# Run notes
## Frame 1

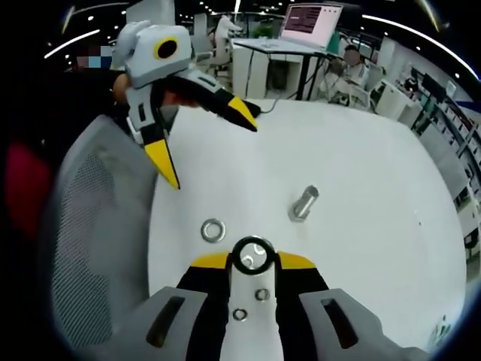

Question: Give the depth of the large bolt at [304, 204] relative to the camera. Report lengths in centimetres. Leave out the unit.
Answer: 19.3

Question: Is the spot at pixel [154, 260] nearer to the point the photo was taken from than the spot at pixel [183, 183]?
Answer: Yep

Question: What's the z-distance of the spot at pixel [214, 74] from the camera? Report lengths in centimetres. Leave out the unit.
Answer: 214.3

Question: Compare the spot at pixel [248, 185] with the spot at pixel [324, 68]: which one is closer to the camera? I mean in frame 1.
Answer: spot at pixel [248, 185]

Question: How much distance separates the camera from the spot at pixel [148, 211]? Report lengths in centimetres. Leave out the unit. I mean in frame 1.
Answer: 23.8

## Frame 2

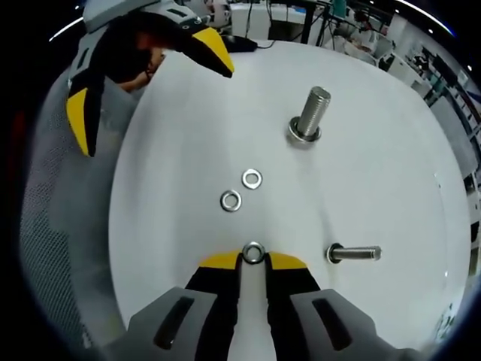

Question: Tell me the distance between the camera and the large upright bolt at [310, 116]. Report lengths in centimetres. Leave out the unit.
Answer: 12.5

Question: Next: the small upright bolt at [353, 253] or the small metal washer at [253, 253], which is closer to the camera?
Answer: small upright bolt

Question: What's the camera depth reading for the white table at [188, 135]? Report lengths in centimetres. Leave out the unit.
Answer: 16.9

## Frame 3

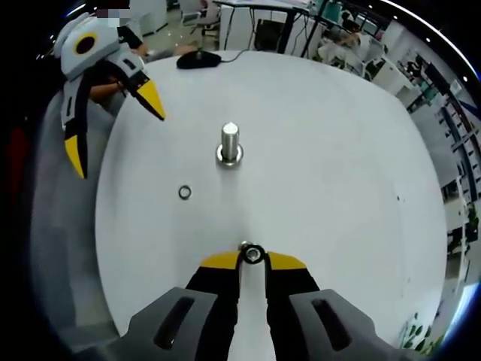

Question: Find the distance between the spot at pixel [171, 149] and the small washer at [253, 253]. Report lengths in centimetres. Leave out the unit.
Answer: 18.4

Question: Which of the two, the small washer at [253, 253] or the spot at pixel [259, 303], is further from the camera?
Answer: spot at pixel [259, 303]

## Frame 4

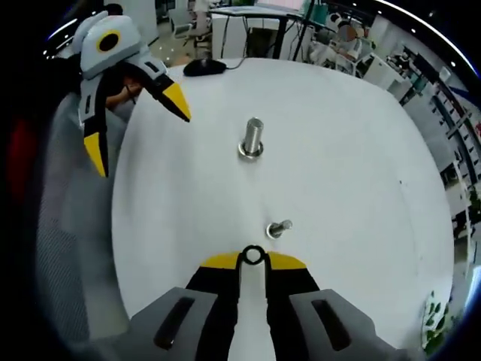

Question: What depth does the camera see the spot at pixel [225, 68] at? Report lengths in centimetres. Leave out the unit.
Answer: 33.0

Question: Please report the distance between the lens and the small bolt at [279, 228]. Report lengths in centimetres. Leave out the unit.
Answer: 14.9

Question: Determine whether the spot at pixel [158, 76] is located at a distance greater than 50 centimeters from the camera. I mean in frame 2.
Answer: Nope

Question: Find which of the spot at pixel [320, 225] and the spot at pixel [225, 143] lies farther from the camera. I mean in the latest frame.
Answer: spot at pixel [225, 143]

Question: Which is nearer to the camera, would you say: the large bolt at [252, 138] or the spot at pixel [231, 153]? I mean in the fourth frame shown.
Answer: large bolt at [252, 138]

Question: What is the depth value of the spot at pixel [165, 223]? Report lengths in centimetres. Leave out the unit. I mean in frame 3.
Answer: 18.1

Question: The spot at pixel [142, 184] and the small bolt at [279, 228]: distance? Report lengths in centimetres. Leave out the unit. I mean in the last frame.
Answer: 20.2

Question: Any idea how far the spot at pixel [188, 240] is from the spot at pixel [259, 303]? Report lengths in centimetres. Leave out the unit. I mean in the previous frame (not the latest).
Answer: 12.1

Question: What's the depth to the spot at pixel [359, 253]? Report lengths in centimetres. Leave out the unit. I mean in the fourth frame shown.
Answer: 18.7

